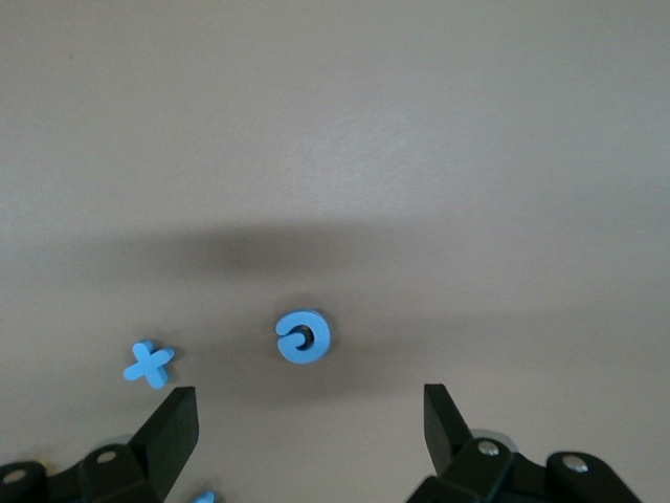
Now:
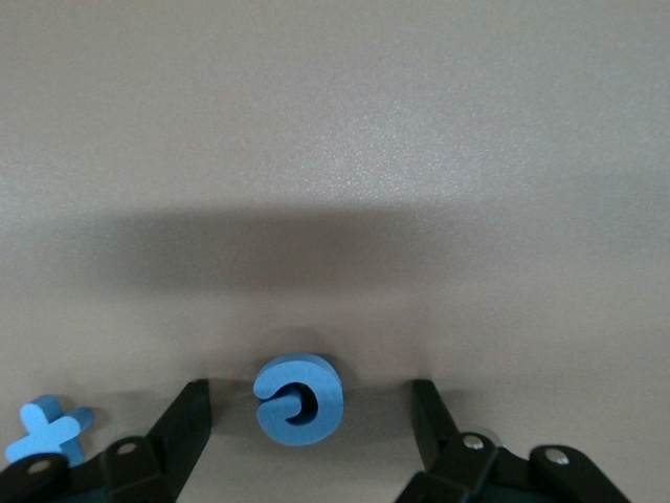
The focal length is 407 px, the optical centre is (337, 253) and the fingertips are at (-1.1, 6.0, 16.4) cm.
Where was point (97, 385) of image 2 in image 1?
[176, 333]
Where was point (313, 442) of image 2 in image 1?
[313, 360]
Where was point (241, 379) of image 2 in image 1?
[267, 325]
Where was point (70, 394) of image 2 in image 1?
[160, 338]
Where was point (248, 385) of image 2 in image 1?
[273, 328]
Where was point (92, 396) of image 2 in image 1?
[173, 339]
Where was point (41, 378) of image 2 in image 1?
[142, 329]
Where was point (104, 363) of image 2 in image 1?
[181, 318]
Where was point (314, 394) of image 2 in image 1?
[312, 331]
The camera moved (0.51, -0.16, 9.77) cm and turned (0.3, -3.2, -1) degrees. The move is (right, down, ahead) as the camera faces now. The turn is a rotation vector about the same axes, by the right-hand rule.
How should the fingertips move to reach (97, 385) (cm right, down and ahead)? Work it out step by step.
In image 1: (176, 333)
Lens distortion: small
With the camera's turn undone = (176, 333) rotated by (-0.3, 3.2, 1) degrees = (200, 331)
Parallax in x = 200 − 97 = 103 px
Pixels from centre = 200 − 337 = -137 px
Depth = (focal length × move right − pixels from centre × move ahead) ÷ parallax = (407 × 0.51 − (-137) × 9.77) ÷ 103 = (207.57 − (-1338.49)) ÷ 103 = 1546.06 ÷ 103 = 15.0 cm
Right of the camera = (x − centre x) × depth ÷ focal length = (97 − 337) × 15.0 ÷ 407 = -8.8 cm
Down from the camera = (y − centre y) × depth ÷ focal length = (385 − 253) × 15.0 ÷ 407 = 4.9 cm
Offset = (right, down, depth) − fingertips = (-8.8, 4.9, 15.0) − (-1.1, 6.0, 16.4) = (-7.7, -1.1, -1.4) cm
Between the fingers? no
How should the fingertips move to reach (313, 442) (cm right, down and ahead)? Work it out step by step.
In image 1: (313, 360)
Lens distortion: small
With the camera's turn undone = (313, 360) rotated by (-0.3, 3.2, 1) degrees = (334, 362)
Parallax in y = 362 − 442 = -80 px
Pixels from centre = 362 − 253 = 109 px
Depth = (focal length × move down − pixels from centre × move ahead) ÷ parallax = (407 × (-0.16) − 109 × 9.77) ÷ (-80) = (-65.12 − 1064.93) ÷ (-80) = -1130.05 ÷ (-80) = 14.1 cm
Right of the camera = (x − centre x) × depth ÷ focal length = (313 − 337) × 14.1 ÷ 407 = -0.8 cm
Down from the camera = (y − centre y) × depth ÷ focal length = (442 − 253) × 14.1 ÷ 407 = 6.5 cm
Offset = (right, down, depth) − fingertips = (-0.8, 6.5, 14.1) − (-1.1, 6.0, 16.4) = (0.3, 0.5, -2.3) cm
Between the fingers? yes
